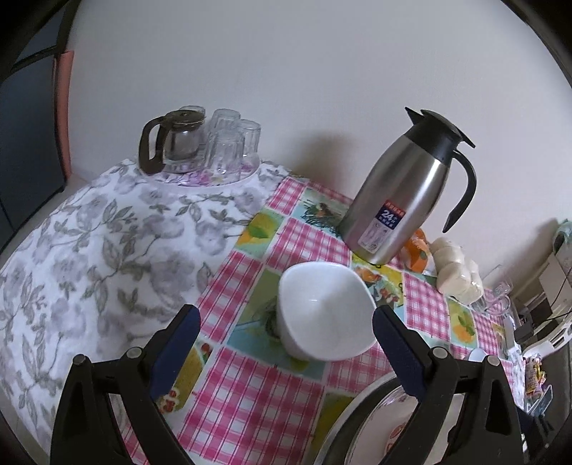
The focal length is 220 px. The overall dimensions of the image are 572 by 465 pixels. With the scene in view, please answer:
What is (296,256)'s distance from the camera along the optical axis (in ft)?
1.053

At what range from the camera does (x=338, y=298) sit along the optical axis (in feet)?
0.859

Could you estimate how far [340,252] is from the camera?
0.363 m

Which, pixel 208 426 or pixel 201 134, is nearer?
pixel 208 426

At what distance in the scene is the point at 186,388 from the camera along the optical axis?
0.163m

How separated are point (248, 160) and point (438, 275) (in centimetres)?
47.0

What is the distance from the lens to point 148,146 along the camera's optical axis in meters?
0.294

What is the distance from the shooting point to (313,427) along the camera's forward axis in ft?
0.554

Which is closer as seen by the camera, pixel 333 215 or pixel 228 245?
pixel 228 245

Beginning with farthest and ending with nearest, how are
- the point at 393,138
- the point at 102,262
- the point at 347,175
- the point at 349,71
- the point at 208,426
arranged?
the point at 347,175, the point at 393,138, the point at 349,71, the point at 102,262, the point at 208,426

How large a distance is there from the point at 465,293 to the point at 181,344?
0.521 m

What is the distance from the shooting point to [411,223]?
302mm

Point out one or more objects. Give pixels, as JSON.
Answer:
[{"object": "white cloth", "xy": [89, 250]}]

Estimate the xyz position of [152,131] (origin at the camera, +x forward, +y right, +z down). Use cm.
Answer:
(31.2, -24.5, -21.1)

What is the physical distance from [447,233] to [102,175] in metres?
0.845

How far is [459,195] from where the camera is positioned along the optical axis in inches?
16.42

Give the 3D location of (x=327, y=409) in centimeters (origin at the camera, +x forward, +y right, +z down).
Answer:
(18.6, 4.6, 17.8)

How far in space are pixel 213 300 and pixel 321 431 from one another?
0.192 m
